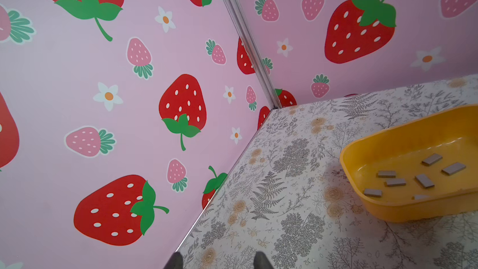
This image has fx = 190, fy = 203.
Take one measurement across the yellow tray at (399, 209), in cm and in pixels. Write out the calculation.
Actual span ≈ 17.8 cm
Edge pixels: (418, 119), (434, 216)
Apparent span = √((434 − 418)² + (216 − 119)²) = 98 px
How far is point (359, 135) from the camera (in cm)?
50.3
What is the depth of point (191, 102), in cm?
63.0
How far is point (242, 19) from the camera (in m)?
0.738
